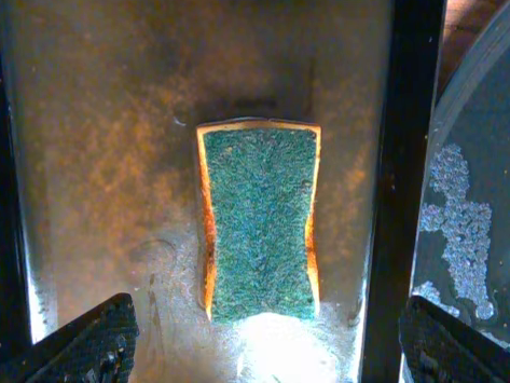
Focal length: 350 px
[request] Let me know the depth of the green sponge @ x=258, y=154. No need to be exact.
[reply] 14cm
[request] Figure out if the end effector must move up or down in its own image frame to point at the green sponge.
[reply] Up
